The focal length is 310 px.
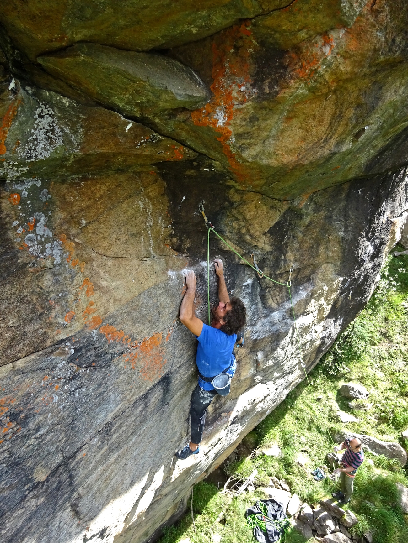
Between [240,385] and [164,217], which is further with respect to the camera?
[240,385]

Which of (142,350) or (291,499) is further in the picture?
(291,499)

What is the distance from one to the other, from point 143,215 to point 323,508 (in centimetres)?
557

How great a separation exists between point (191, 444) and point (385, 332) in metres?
5.11

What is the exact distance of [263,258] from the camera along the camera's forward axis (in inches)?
151

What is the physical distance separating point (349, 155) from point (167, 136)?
64.9 inches

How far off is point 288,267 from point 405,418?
400 cm

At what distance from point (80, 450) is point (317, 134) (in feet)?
10.1

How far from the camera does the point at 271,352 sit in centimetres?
454

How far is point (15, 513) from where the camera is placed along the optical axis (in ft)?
7.20

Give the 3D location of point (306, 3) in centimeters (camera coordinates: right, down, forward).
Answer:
(54, -143, 168)

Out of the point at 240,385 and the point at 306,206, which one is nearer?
the point at 306,206

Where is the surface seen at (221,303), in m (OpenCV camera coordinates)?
(0.19, 0.34, 3.34)

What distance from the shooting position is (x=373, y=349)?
6.67 meters

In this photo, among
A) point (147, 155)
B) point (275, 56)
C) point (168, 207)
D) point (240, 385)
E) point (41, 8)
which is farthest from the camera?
point (240, 385)

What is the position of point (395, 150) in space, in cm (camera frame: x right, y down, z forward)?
(201, -127, 331)

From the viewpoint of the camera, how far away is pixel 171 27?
1.67 metres

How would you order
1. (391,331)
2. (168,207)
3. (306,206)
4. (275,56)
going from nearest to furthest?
(275,56) → (168,207) → (306,206) → (391,331)

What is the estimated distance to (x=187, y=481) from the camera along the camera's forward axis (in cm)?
429

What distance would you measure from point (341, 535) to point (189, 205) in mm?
5398

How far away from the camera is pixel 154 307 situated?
287 cm

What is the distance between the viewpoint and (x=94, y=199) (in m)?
2.33

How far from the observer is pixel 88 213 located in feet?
7.59
